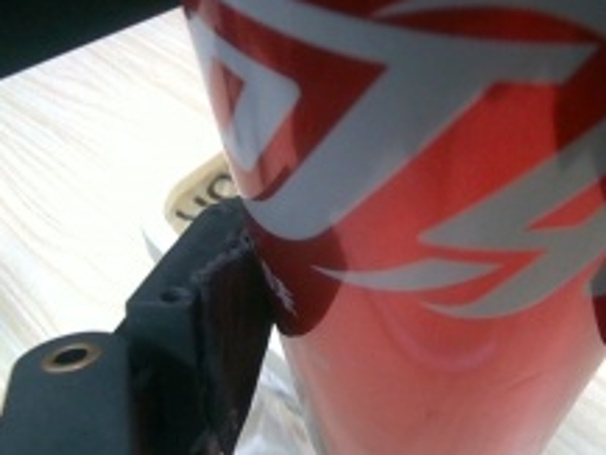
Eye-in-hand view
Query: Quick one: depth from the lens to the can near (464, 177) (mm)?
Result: 47 millimetres
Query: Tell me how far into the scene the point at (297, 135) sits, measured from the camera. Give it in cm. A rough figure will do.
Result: 5 centimetres
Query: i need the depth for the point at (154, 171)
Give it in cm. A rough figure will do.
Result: 47 centimetres
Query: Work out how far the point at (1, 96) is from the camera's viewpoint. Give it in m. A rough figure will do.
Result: 0.54 metres
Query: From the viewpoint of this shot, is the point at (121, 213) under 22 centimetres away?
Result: nope
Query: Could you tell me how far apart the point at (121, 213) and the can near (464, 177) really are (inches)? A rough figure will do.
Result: 17 inches
